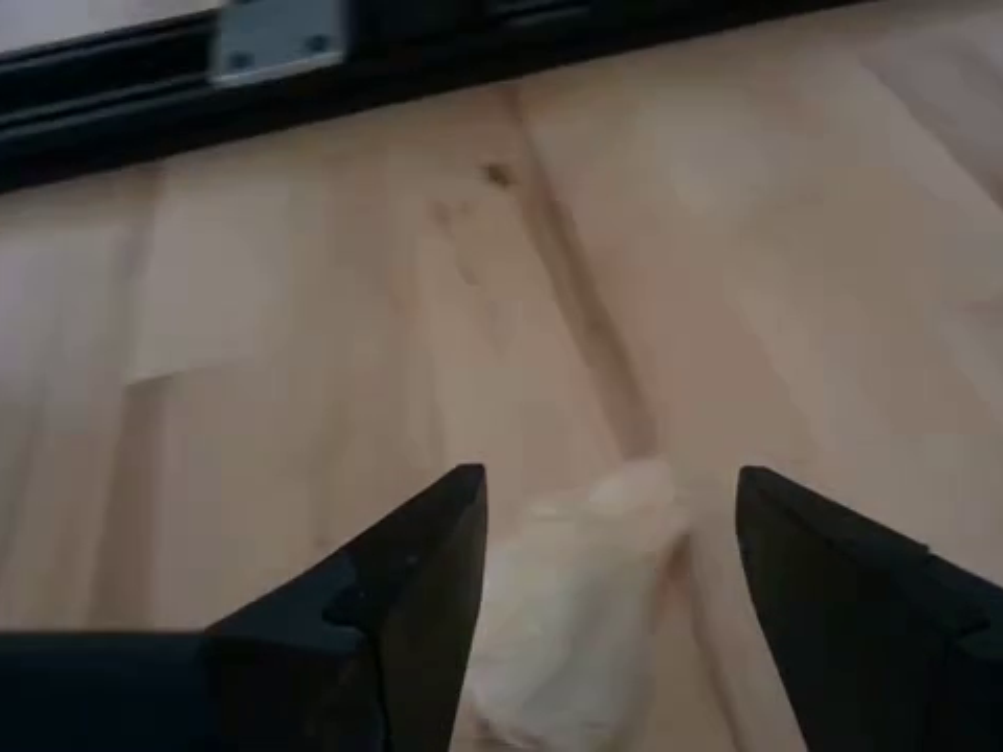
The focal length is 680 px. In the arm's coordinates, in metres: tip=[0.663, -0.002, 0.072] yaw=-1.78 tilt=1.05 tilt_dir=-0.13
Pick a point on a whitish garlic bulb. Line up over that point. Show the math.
Whitish garlic bulb: at (567, 596)
Where the gripper would land: (637, 621)
Offset right in the image: about -0.016 m
Offset up in the image: about 0.006 m
Image right, in the arm's axes = (cos(yaw), sin(yaw)) = (cos(-1.78), sin(-1.78)) = (-0.208, -0.978)
Image up, in the arm's axes = (-sin(yaw), cos(yaw)) = (0.978, -0.208)
Move = offset right * image right + offset up * image up = -0.016 * (-0.208, -0.978) + 0.006 * (0.978, -0.208) = (0.009, 0.014) m
Target = tip + move = (0.663, -0.002) + (0.009, 0.014) = (0.672, 0.012) m
Distance to move = sqrt(0.009^2 + 0.014^2) = 0.017 m
Already lined up (within 0.02 m)? 0.017 < 0.02, so yes
